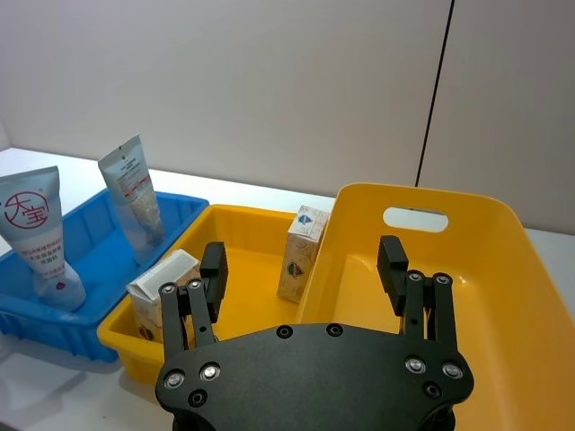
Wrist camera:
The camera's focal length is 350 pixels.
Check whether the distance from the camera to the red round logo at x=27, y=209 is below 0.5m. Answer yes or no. Yes
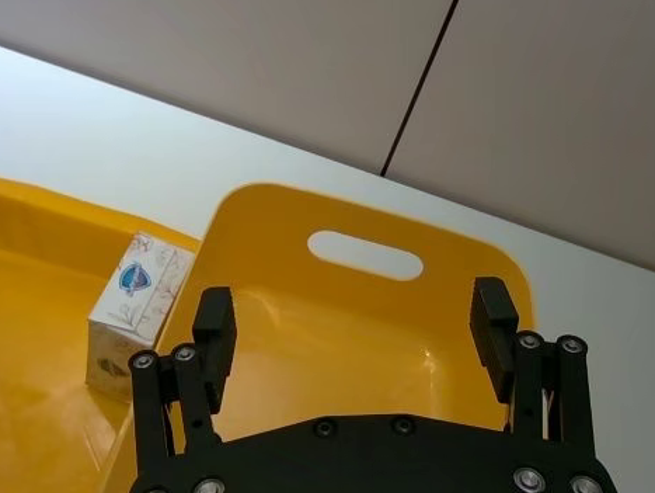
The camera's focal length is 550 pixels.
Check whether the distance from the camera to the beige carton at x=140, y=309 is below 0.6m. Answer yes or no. Yes
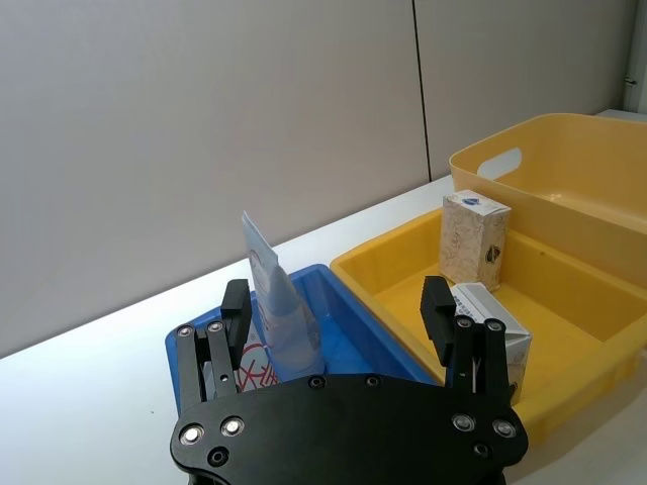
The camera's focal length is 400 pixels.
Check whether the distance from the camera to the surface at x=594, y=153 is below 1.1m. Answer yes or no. Yes
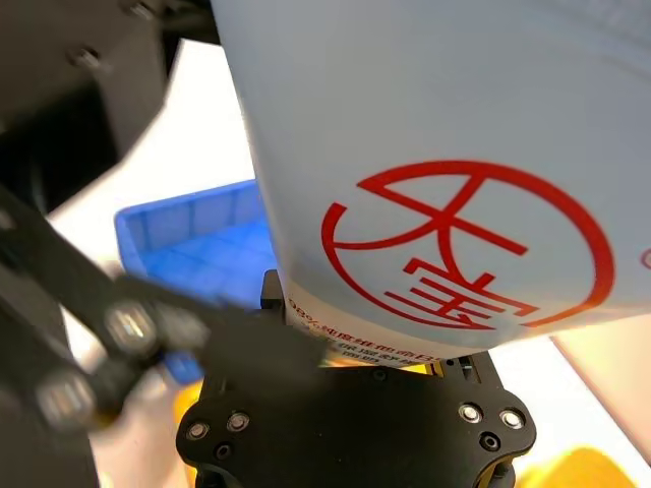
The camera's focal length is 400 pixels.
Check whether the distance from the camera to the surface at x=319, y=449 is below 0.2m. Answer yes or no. Yes
